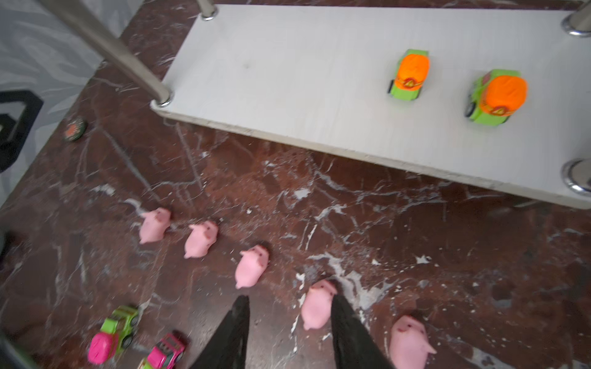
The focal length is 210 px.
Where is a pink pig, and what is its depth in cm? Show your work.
Location: (253, 263)
Edge pixels: (238, 264), (264, 270)
Span in the image = √((264 - 238)² + (270 - 264)²) = 27 px
Real span ≈ 3.2 cm
Depth = focal length × real span / span in the image = 210 × 3.2 / 27 = 24.9 cm
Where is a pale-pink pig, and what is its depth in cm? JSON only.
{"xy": [157, 219], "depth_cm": 29.2}
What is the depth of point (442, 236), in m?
0.238
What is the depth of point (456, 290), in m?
0.220
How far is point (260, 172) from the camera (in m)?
0.310
